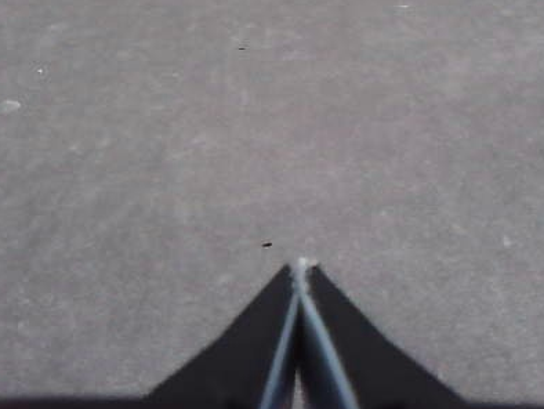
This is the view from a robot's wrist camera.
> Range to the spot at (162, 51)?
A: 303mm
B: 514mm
B
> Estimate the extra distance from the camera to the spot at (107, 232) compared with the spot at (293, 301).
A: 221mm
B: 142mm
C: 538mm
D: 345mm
A
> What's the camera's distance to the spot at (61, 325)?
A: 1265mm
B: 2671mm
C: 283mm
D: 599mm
C
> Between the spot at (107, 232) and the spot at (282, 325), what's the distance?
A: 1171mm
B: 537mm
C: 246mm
C
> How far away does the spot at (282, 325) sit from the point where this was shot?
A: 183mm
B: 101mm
B
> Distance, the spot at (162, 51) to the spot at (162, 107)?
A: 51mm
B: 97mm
B
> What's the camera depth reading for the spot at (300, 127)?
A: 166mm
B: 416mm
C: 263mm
B
